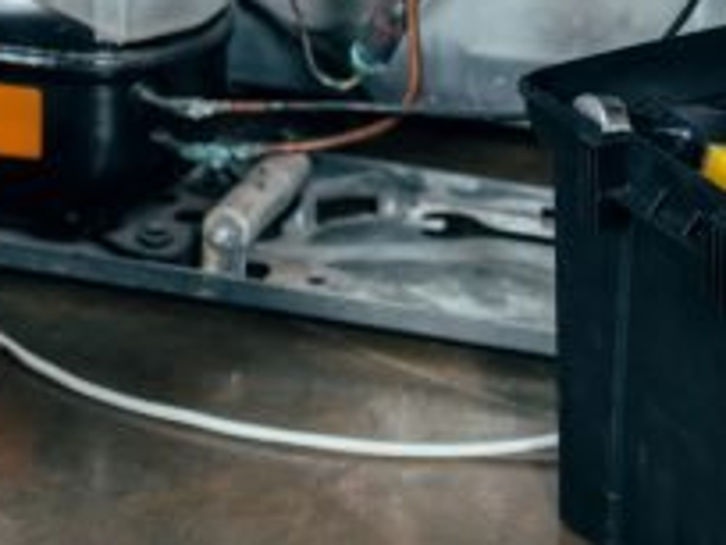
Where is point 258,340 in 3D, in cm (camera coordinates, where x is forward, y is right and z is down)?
(271, -8, 5)

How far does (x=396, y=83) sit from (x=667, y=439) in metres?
0.70

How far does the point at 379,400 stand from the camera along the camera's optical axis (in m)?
2.63

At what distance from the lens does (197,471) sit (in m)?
2.52

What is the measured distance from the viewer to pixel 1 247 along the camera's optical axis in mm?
2764

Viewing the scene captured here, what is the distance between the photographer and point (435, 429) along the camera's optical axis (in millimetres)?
2602

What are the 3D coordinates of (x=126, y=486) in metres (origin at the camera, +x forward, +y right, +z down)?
(2.50, -0.16, 0.15)

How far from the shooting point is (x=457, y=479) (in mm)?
2538

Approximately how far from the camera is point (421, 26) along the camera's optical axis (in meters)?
2.97

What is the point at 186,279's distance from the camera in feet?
8.95

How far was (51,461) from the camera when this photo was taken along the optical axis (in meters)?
2.53

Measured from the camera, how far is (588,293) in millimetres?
2354

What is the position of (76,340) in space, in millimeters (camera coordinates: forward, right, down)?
(2699, -210, 50)
